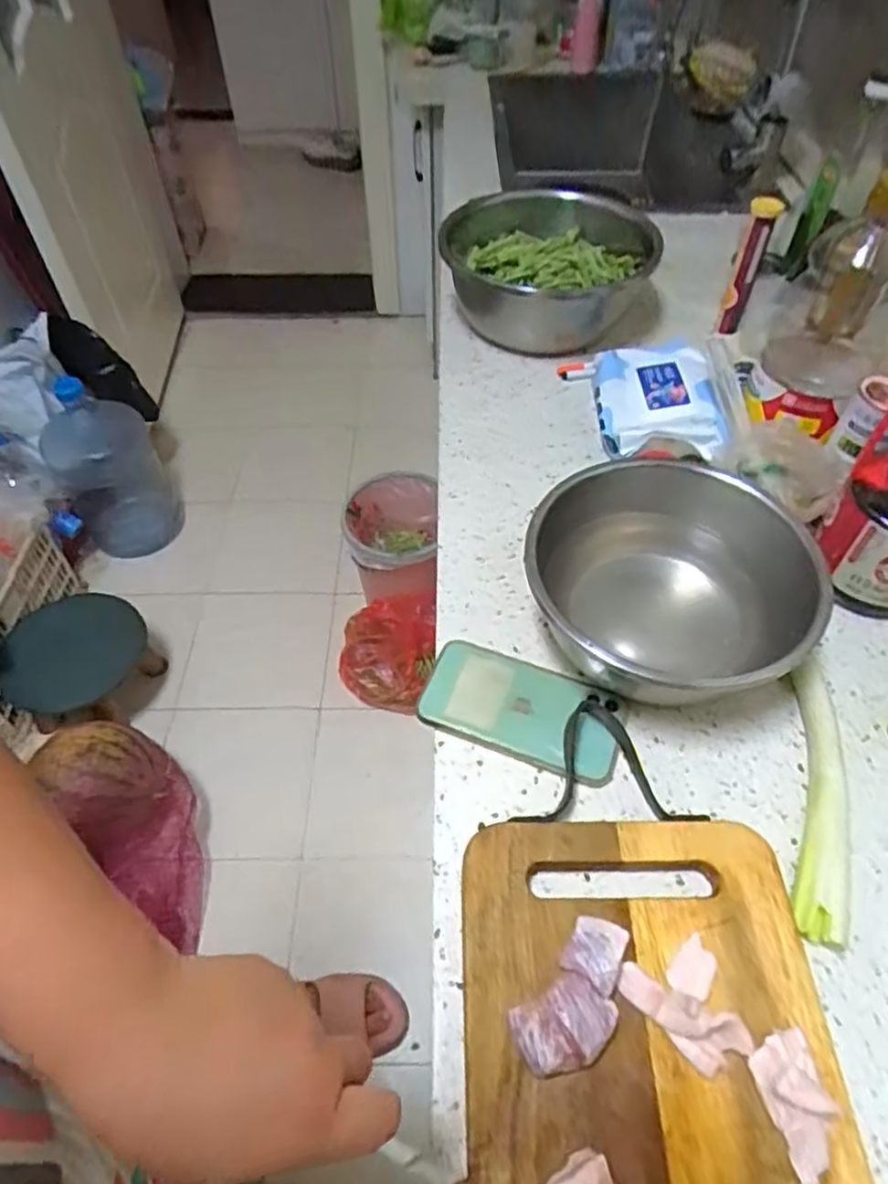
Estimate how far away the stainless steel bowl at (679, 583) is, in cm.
53.6
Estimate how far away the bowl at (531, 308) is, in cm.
83.0
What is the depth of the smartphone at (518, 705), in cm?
52.1
